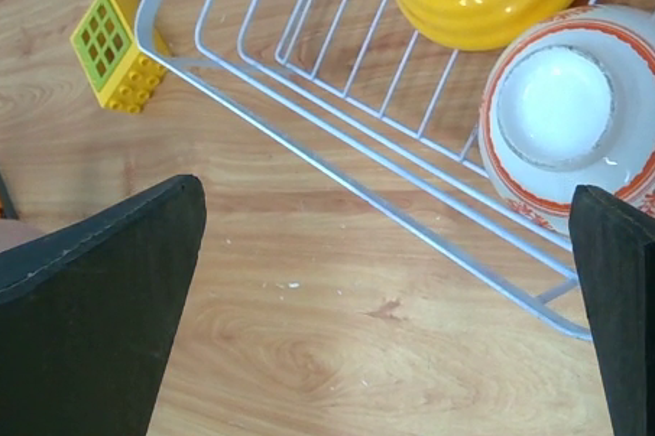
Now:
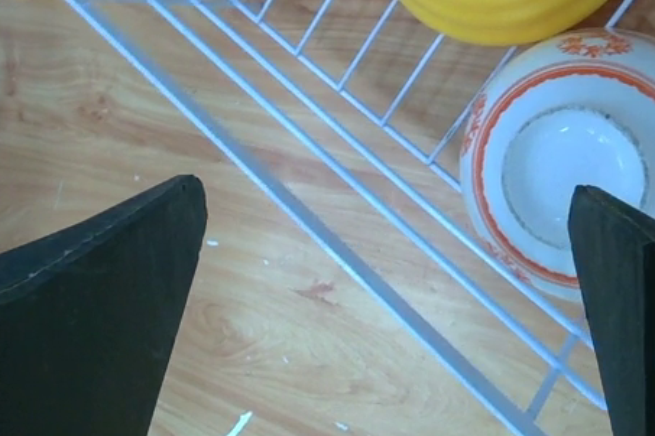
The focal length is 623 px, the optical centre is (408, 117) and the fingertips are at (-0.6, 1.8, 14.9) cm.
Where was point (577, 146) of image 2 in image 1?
[553, 77]
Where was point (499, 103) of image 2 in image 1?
[496, 74]
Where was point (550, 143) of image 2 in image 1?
[531, 82]
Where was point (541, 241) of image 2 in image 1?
[540, 168]
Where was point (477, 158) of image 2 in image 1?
[485, 123]
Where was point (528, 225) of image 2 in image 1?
[527, 156]
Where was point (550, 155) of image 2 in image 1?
[533, 91]
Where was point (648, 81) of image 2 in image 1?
[609, 24]
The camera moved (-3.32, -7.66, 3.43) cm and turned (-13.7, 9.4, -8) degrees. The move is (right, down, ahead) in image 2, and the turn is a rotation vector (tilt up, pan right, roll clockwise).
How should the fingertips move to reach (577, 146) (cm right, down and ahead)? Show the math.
Match in image 1: (553, 77)
Lens distortion: small
Without the rotation = (553, 77) rotated by (13.7, -9.4, 8) degrees = (467, -60)
Parallax in y = -60 − 146 = -206 px
Pixels from centre = -60 − 117 = -177 px
Depth = (focal length × move down − pixels from centre × move ahead) ÷ parallax = (623 × (-7.66) − (-177) × 3.43) ÷ (-206) = (-4772.18 − (-607.11)) ÷ (-206) = -4165.07 ÷ (-206) = 20.2 cm
Right of the camera = (x − centre x) × depth ÷ focal length = (577 − 408) × 20.2 ÷ 623 = 5.5 cm
Down from the camera = (y − centre y) × depth ÷ focal length = (146 − 117) × 20.2 ÷ 623 = 0.9 cm
From the fingertips = (right, down, depth) − fingertips = (5.5, 0.9, 20.2) − (-0.6, 1.8, 14.9) = (6.1, -0.9, 5.3) cm
If I closed now, would that point be between the fingertips? no
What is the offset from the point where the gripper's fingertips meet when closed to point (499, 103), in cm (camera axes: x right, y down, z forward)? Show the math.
Match in image 1: (496, 74)
Lens distortion: small
Without the rotation = (496, 74) rotated by (13.7, -9.4, 8) degrees = (411, -74)
Parallax in y = -74 − 103 = -177 px
Pixels from centre = -74 − 117 = -191 px
Depth = (focal length × move down − pixels from centre × move ahead) ÷ parallax = (623 × (-7.66) − (-191) × 3.43) ÷ (-177) = (-4772.18 − (-655.13)) ÷ (-177) = -4117.05 ÷ (-177) = 23.3 cm
Right of the camera = (x − centre x) × depth ÷ focal length = (499 − 408) × 23.3 ÷ 623 = 3.4 cm
Down from the camera = (y − centre y) × depth ÷ focal length = (103 − 117) × 23.3 ÷ 623 = -0.5 cm
From the fingertips = (right, down, depth) − fingertips = (3.4, -0.5, 23.3) − (-0.6, 1.8, 14.9) = (4.0, -2.3, 8.4) cm
If I closed now, would that point be between the fingertips? no
